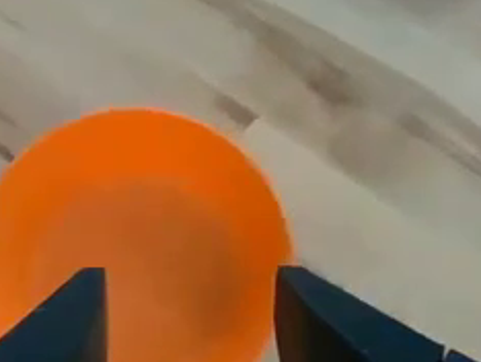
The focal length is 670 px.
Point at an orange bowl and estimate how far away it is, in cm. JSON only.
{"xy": [134, 196], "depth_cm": 30.1}
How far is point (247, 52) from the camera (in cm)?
32.5
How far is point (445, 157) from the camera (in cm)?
30.7
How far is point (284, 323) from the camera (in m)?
0.103
